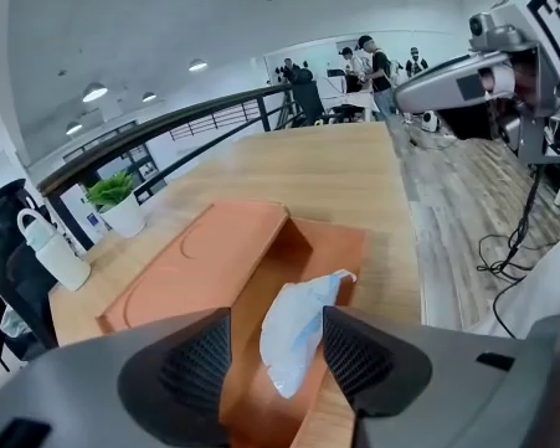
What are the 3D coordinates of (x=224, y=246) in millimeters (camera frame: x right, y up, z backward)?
(-69, -28, -225)

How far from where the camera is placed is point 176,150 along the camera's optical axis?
21.568 feet

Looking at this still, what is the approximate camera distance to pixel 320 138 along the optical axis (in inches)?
28.38

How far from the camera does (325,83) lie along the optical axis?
193.5cm

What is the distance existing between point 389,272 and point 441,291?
0.98 metres

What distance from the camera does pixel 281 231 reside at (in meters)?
0.26

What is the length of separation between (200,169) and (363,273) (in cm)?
75.2

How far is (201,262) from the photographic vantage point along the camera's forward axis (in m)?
0.21

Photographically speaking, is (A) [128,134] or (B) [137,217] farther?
(A) [128,134]

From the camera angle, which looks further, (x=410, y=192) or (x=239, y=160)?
(x=410, y=192)

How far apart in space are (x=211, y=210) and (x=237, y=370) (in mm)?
228

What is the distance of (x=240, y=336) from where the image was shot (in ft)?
0.64

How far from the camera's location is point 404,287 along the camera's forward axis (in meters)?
0.20

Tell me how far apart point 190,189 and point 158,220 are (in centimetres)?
16.4

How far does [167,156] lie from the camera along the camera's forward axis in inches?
259.58

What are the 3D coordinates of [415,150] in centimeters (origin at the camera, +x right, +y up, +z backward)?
(185.8, 99.7, -211.1)

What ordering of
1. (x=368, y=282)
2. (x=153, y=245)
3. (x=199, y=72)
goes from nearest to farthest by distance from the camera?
(x=368, y=282), (x=153, y=245), (x=199, y=72)

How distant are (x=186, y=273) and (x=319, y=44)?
6611 millimetres

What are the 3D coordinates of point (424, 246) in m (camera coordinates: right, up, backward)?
(0.950, -0.157, -1.048)

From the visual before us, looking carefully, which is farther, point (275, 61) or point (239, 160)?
point (275, 61)

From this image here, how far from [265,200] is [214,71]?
243.17 inches

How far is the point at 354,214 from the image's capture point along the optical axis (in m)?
0.32

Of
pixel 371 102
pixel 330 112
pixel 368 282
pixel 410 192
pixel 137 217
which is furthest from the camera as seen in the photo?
pixel 330 112
